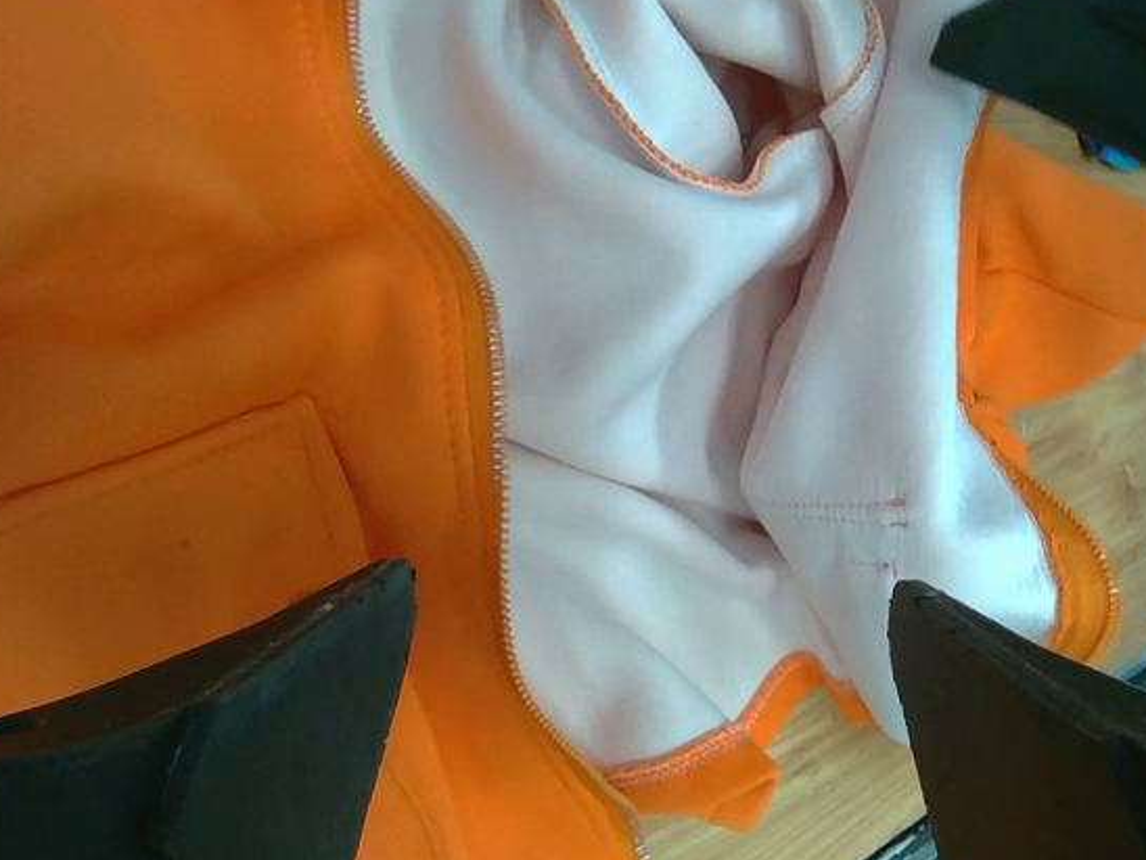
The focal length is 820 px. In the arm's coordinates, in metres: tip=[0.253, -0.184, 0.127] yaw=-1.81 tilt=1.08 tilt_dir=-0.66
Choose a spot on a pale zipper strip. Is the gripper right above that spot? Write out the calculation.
Pale zipper strip: at (498, 394)
Spot straight below the gripper: (500, 571)
Error right in the image ~ -0.006 m
Error up in the image ~ 0.041 m
Image right, in the arm's axes = (cos(yaw), sin(yaw)) = (cos(-1.81), sin(-1.81)) = (-0.237, -0.972)
Image up, in the arm's axes = (-sin(yaw), cos(yaw)) = (0.972, -0.237)
Move = error right * image right + error up * image up = -0.006 * (-0.237, -0.972) + 0.041 * (0.972, -0.237) = (0.041, -0.004) m
Goal = tip + move = (0.253, -0.184) + (0.041, -0.004) = (0.294, -0.188) m
Length of the move = sqrt(0.041**2 + (-0.004)**2) = 0.041 m
Lined up (within 0.02 m)? 0.041 >= 0.02, so no
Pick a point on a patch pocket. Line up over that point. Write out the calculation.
Patch pocket: at (155, 538)
Spot straight below the gripper: (500, 571)
Error right in the image ~ -0.068 m
Error up in the image ~ 0.006 m
Image right, in the arm's axes = (cos(yaw), sin(yaw)) = (cos(-1.81), sin(-1.81)) = (-0.237, -0.972)
Image up, in the arm's axes = (-sin(yaw), cos(yaw)) = (0.972, -0.237)
Move = error right * image right + error up * image up = -0.068 * (-0.237, -0.972) + 0.006 * (0.972, -0.237) = (0.022, 0.065) m
Goal = tip + move = (0.253, -0.184) + (0.022, 0.065) = (0.275, -0.119) m
Length of the move = sqrt(0.022**2 + 0.065**2) = 0.069 m
Lined up to begin with (within 0.02 m)? 0.069 >= 0.02, so no
